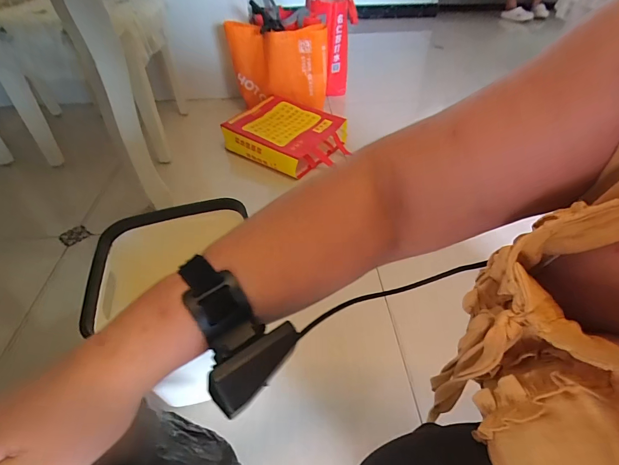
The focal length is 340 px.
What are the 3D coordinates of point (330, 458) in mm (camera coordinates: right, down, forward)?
(34, 366, 560)

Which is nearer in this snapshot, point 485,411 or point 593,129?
point 593,129

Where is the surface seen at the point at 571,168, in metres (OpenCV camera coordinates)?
(0.151, -0.037, 0.199)

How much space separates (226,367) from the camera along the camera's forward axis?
22.8 cm

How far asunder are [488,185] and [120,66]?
2.819 feet

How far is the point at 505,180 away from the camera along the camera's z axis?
0.217 m

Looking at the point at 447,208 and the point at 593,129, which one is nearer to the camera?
the point at 593,129

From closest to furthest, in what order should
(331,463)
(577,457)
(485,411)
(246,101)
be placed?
(577,457) → (485,411) → (331,463) → (246,101)

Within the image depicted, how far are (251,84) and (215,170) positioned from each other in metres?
0.456

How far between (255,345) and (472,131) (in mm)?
201

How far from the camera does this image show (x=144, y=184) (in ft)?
3.252

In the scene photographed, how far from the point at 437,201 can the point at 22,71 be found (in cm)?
136.1

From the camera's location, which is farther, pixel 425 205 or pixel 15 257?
pixel 15 257

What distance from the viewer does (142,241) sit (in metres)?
0.586

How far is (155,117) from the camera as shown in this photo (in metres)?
1.212

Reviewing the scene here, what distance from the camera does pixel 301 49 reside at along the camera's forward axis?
52.53 inches

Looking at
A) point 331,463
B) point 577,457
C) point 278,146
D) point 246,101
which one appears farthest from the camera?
point 246,101

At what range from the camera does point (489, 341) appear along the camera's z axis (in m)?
0.197

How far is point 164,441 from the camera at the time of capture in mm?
371

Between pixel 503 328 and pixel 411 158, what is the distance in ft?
0.412

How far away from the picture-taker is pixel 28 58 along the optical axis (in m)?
1.038

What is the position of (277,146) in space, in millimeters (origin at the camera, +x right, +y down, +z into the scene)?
(-108, -288, 1150)

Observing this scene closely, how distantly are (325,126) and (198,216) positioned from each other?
0.785m
